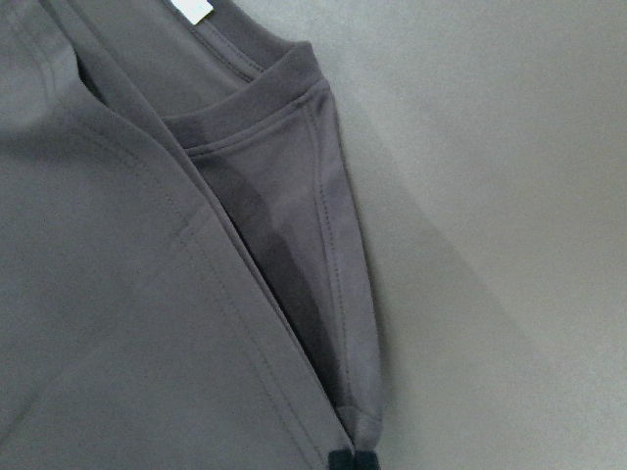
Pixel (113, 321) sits 20.5 centimeters from the camera.
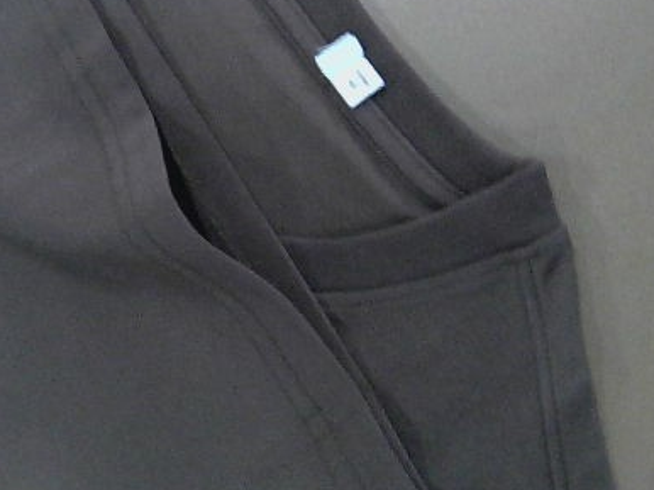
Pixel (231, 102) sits 22.9 centimeters from the camera.
